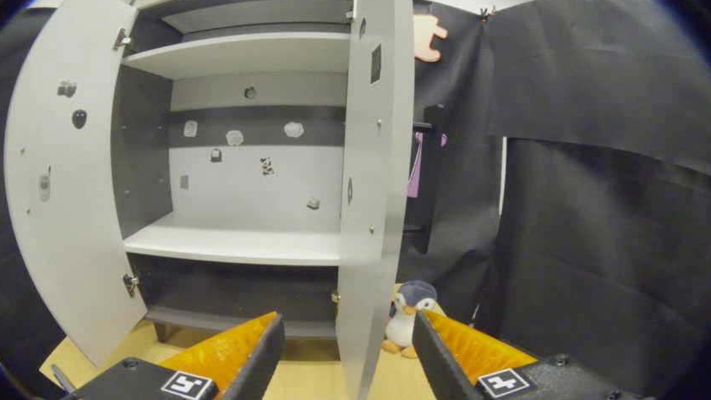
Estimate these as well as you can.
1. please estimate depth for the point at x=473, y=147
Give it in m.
Approx. 1.06 meters
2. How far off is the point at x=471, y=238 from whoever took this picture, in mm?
Approx. 1142 millimeters
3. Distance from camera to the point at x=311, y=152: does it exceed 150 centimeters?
No
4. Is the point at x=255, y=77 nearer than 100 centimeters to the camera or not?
Yes
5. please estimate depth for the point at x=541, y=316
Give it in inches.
Approx. 30 inches
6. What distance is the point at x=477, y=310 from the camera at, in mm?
Approx. 1200 millimeters
